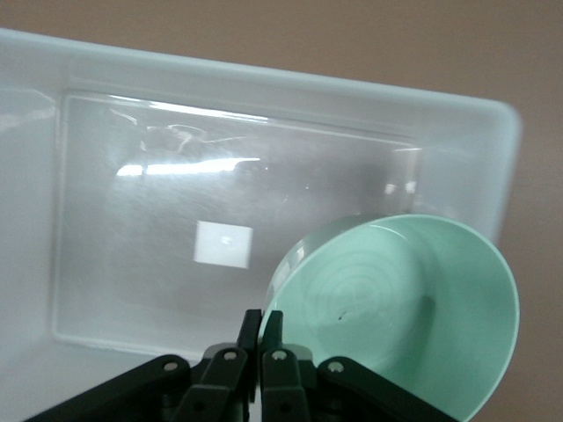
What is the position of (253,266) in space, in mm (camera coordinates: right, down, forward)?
(-26, 45, 295)

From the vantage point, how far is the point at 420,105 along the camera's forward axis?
19.4cm

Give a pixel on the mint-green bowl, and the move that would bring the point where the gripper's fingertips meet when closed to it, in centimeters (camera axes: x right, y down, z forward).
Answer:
(413, 308), offset (8.3, -0.9, 2.7)

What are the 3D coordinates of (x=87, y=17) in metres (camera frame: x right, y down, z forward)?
(-0.155, -0.156, 0.266)

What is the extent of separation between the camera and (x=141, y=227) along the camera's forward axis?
0.948 ft

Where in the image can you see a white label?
(223, 244)

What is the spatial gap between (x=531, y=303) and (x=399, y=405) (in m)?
0.29

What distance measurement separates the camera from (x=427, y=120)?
22.5 cm

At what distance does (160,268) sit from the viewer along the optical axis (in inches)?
11.57

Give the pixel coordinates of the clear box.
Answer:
[132,221]

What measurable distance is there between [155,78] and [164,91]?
3.8 cm

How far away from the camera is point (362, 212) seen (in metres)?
0.29

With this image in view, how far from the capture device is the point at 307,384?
0.357 feet

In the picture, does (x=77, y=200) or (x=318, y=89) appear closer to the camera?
(x=318, y=89)

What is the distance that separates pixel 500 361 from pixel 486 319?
18 millimetres

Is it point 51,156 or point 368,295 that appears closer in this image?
point 368,295

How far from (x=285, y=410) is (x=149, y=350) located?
26.1 centimetres

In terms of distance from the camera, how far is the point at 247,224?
29.0cm

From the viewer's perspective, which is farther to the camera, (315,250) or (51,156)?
(51,156)

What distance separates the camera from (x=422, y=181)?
0.914 ft
